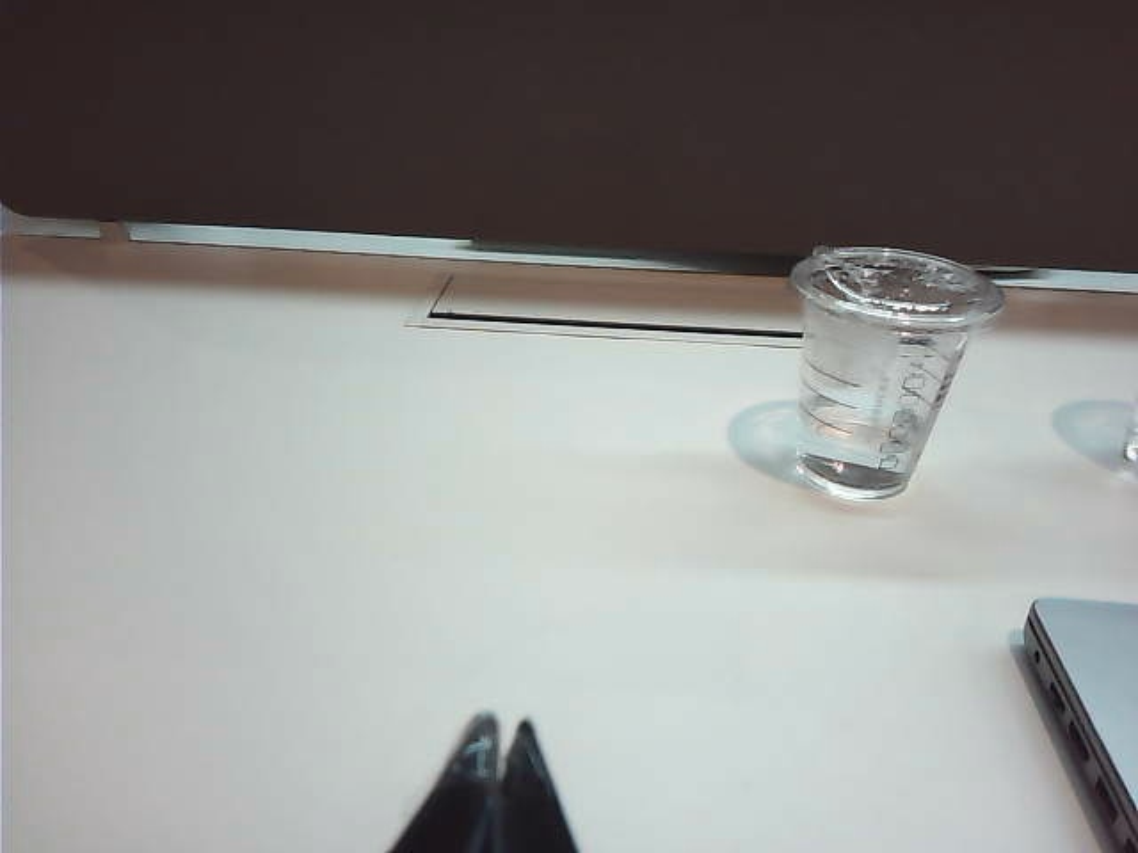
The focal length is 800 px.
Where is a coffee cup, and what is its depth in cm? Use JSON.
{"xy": [882, 372], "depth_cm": 38.6}
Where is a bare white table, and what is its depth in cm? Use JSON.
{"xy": [269, 532], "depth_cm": 39.8}
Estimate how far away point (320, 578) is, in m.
0.37
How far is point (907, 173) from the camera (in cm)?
68.4
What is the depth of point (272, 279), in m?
0.72
